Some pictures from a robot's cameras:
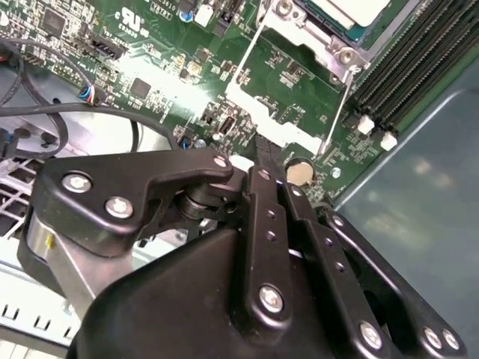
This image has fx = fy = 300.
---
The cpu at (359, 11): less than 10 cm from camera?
No
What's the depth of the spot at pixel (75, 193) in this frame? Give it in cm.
The distance between the lens and the spot at pixel (75, 193) is 6.7 cm.
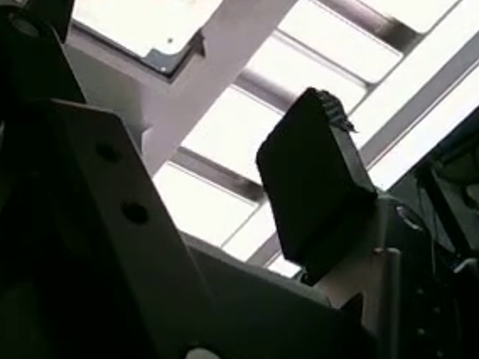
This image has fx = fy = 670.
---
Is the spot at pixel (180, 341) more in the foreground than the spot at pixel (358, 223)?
Yes
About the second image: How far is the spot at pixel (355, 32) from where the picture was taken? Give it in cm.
The distance from the camera to the spot at pixel (355, 32) comes out to 22.2 cm.
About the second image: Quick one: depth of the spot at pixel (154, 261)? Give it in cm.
The distance from the camera to the spot at pixel (154, 261) comes out to 7.5 cm.
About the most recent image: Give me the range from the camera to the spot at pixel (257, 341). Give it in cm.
The z-distance from the camera to the spot at pixel (257, 341) is 8.2 cm.
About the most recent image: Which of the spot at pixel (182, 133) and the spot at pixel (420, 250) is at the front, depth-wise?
Between the spot at pixel (182, 133) and the spot at pixel (420, 250), the one closer to the camera is the spot at pixel (420, 250).
